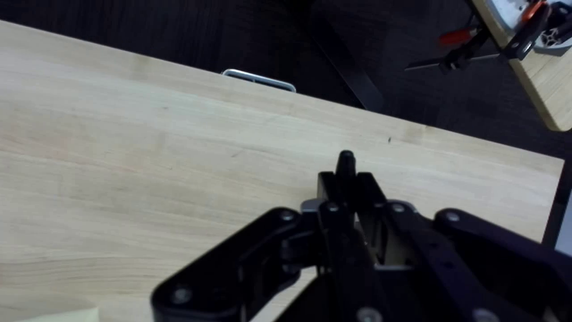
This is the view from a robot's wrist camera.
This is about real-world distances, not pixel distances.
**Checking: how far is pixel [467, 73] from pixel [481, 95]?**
~117mm

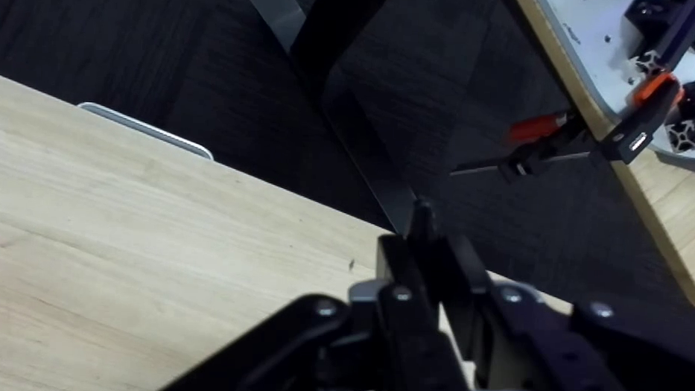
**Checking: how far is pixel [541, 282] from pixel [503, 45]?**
~581mm

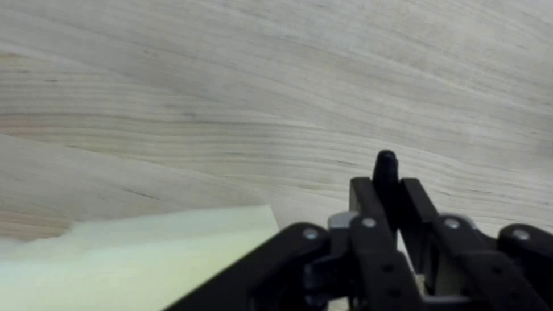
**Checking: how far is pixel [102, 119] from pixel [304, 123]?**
~111mm

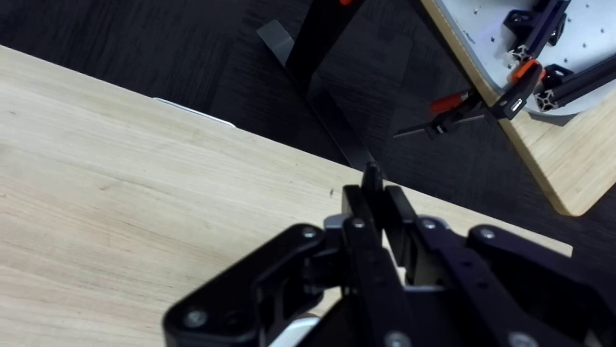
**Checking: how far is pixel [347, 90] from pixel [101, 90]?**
~1033mm

